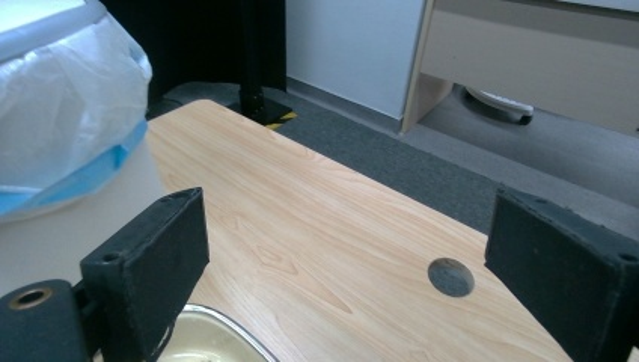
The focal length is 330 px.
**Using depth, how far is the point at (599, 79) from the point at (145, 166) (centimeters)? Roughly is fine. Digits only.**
135

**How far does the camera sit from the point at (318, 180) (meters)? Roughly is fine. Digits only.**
0.48

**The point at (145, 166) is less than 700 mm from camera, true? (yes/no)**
yes

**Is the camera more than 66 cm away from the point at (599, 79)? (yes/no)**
yes

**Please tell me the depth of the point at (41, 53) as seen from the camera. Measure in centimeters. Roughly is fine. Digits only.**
19

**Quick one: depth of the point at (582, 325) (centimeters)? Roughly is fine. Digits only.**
7

